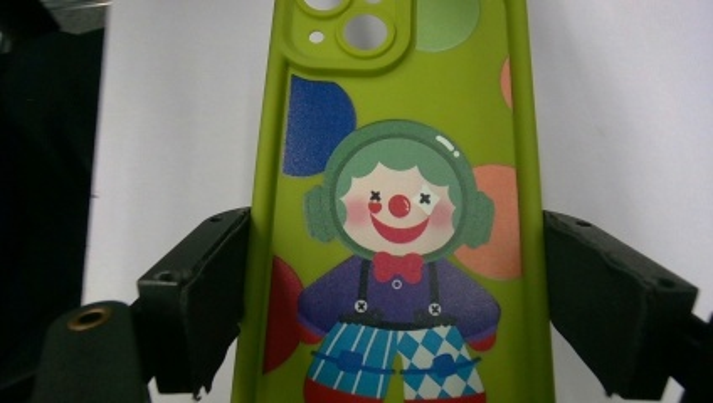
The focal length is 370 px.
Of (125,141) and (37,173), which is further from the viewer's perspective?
(37,173)

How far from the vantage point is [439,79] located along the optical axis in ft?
0.30

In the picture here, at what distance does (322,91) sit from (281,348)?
0.198 ft

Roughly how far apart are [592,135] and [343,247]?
0.17 meters

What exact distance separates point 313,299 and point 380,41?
0.216 feet

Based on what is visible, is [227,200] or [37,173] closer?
[227,200]

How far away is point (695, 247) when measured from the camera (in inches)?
6.50

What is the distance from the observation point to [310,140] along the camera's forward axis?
8.7 centimetres

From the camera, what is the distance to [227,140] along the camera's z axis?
0.19 m

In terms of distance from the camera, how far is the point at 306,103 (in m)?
0.09

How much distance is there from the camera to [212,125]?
19.1cm

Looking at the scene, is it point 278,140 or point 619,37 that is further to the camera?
point 619,37

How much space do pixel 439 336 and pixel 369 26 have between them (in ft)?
0.25

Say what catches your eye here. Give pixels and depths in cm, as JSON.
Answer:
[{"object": "green clown case", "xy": [404, 209], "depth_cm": 8.3}]

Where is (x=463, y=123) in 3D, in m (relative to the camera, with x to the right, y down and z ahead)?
(0.026, -0.019, 0.088)

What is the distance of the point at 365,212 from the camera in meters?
0.08

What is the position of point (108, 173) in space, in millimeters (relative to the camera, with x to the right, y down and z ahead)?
(-126, -14, 185)

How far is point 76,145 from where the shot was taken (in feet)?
0.83
